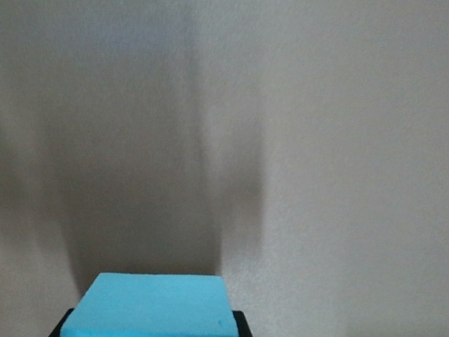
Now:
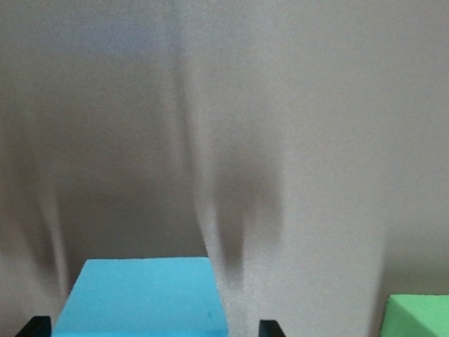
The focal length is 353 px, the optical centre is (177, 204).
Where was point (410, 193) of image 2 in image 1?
[367, 298]
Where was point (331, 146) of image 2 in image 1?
[292, 259]
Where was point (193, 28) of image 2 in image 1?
[167, 163]
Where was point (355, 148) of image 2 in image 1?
[313, 260]
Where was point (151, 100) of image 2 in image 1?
[132, 221]
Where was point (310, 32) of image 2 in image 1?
[269, 165]
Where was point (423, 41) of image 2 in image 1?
[370, 172]
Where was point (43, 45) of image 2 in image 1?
[39, 178]
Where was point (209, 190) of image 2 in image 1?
hidden
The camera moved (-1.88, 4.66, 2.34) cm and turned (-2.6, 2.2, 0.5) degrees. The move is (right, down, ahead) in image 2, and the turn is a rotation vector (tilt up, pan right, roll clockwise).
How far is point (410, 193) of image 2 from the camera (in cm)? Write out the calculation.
Same point in image 1: (367, 298)
Lens distortion: small
With the camera's turn undone = (367, 298) rotated by (2.6, -2.2, -0.5) degrees = (349, 278)
Parallax in y = 278 - 193 = 85 px
Pixels from centre = 278 - 204 = 74 px
Depth = (focal length * move down - pixels from centre * move ahead) / parallax = (353 * 4.66 - 74 * 2.34) / 85 = (1644.98 - 173.16) / 85 = 1471.82 / 85 = 17.3 cm
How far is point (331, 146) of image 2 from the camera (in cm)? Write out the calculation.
Same point in image 1: (292, 259)
Lens distortion: small
With the camera's turn undone = (292, 259) rotated by (2.6, -2.2, -0.5) degrees = (277, 241)
Parallax in y = 241 - 146 = 95 px
Pixels from centre = 241 - 204 = 37 px
Depth = (focal length * move down - pixels from centre * move ahead) / parallax = (353 * 4.66 - 37 * 2.34) / 95 = (1644.98 - 86.58) / 95 = 1558.4 / 95 = 16.4 cm
